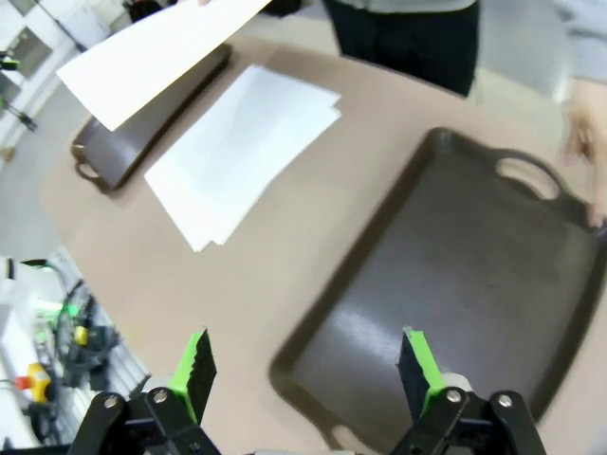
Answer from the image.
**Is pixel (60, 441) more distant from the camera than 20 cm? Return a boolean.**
True

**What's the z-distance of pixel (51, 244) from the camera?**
~201.4 cm.

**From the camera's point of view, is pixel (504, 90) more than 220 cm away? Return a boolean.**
False

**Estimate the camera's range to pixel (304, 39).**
~193.1 cm.

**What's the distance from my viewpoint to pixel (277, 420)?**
~37.4 cm.

